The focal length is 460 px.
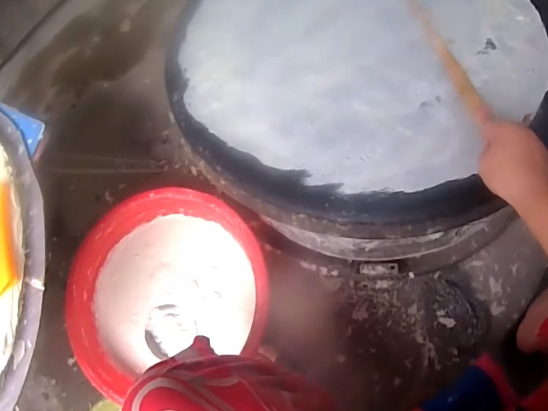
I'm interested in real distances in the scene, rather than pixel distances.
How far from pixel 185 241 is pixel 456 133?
0.488 metres

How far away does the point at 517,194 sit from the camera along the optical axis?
367mm

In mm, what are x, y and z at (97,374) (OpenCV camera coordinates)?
(-297, 270, 677)

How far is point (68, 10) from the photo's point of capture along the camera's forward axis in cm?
118.6

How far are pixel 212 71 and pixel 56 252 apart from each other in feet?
1.852

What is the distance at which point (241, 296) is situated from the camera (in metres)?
0.730

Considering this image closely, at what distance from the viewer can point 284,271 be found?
2.525ft

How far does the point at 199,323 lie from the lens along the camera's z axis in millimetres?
734

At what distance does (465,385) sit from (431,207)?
24.2 cm

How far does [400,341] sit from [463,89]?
1.403 feet

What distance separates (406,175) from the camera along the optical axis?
0.488 metres

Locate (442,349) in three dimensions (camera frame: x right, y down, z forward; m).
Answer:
(0.281, 0.240, 0.700)

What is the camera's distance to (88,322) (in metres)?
0.743

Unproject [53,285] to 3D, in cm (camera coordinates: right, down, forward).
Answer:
(-47.3, 16.0, 88.0)

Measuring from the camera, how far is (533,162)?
37.1 centimetres

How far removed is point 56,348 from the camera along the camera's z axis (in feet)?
2.754
